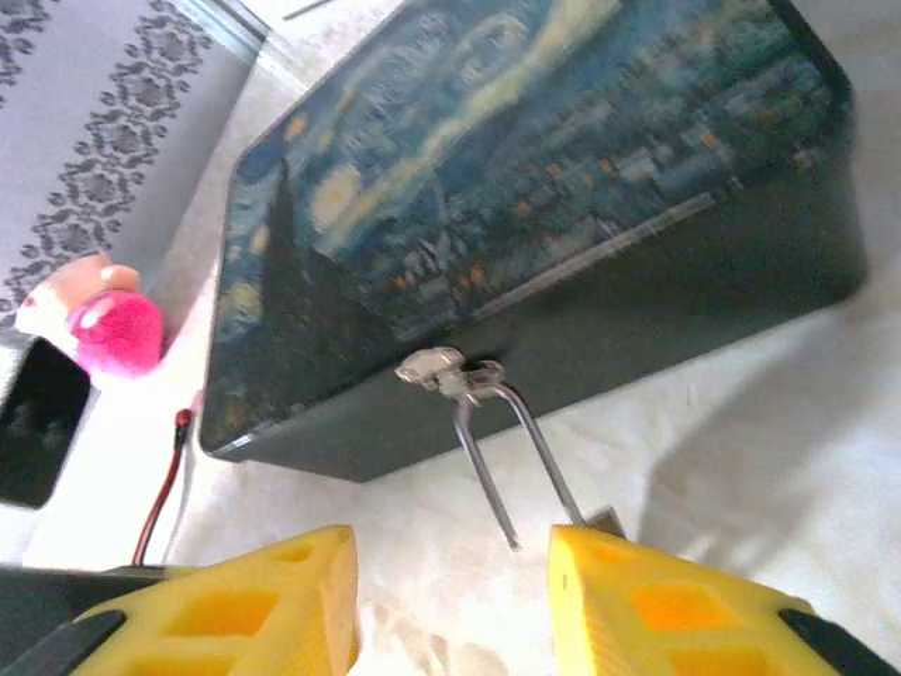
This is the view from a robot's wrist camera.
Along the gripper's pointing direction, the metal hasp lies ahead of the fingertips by 83 millimeters.
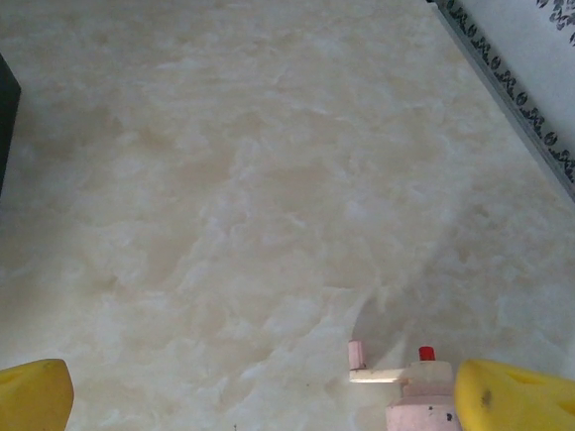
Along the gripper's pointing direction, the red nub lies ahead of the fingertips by 114 millimeters.
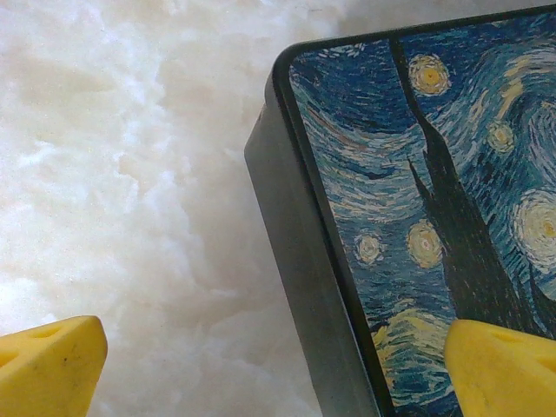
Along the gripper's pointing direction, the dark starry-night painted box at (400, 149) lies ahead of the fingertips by 48 millimeters.
